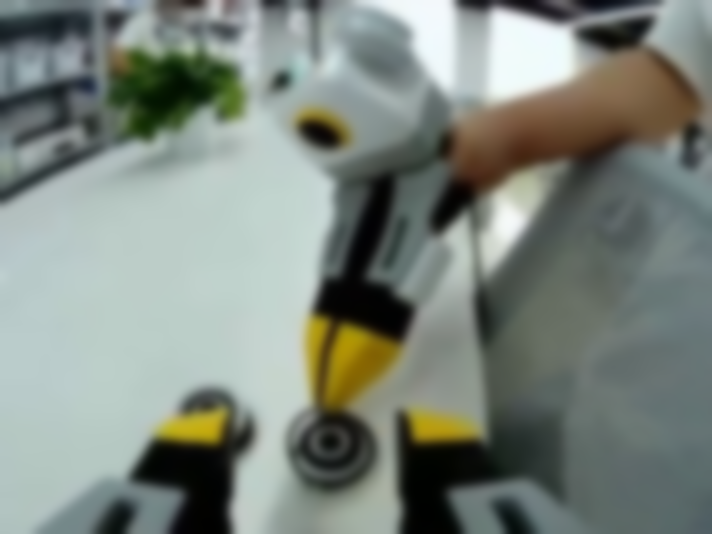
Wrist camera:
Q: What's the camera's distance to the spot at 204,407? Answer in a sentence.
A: Its depth is about 0.151 m.
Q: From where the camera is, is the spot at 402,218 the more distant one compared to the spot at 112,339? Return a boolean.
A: False
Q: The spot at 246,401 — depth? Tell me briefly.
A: About 0.181 m.
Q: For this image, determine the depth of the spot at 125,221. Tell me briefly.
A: Around 0.388 m.
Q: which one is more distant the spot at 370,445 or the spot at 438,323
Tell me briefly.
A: the spot at 438,323
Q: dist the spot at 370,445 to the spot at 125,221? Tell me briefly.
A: Around 0.452 m, point to point.
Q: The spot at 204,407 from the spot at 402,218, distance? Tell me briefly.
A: About 0.144 m.
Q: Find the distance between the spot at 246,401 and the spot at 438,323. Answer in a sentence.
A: The distance is about 0.158 m.
